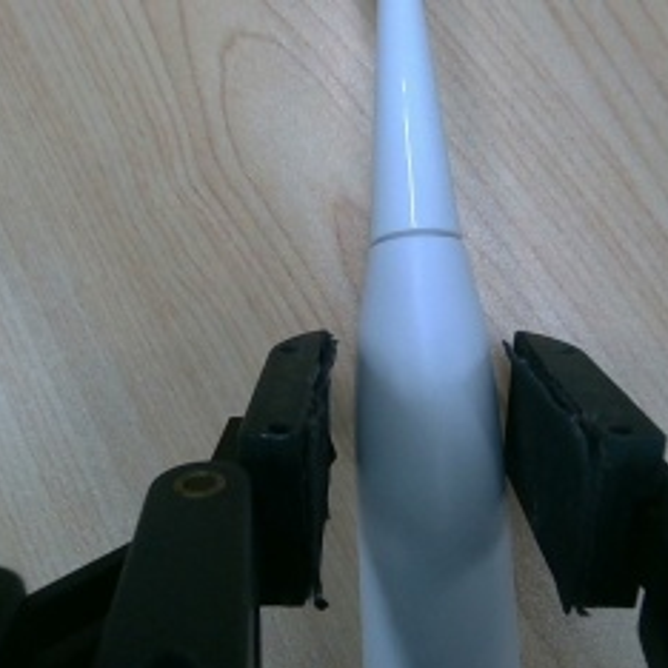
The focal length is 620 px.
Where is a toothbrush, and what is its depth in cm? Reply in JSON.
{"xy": [438, 586], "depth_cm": 8.3}
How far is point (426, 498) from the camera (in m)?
0.084
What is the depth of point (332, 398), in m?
0.100
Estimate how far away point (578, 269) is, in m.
0.117
